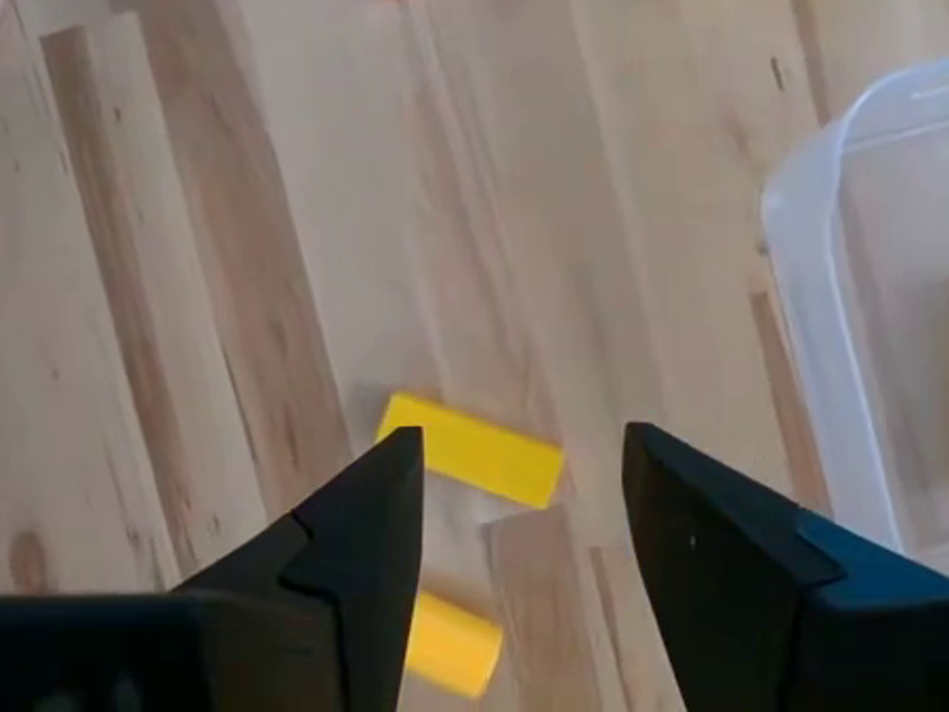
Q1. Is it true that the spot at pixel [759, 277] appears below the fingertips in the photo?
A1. no

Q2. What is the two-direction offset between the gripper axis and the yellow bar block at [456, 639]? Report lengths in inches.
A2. left 0.6 / down 6.0

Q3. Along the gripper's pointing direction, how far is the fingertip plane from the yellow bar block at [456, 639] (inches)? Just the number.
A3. 4.5

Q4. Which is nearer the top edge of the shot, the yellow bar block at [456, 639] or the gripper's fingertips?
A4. the gripper's fingertips

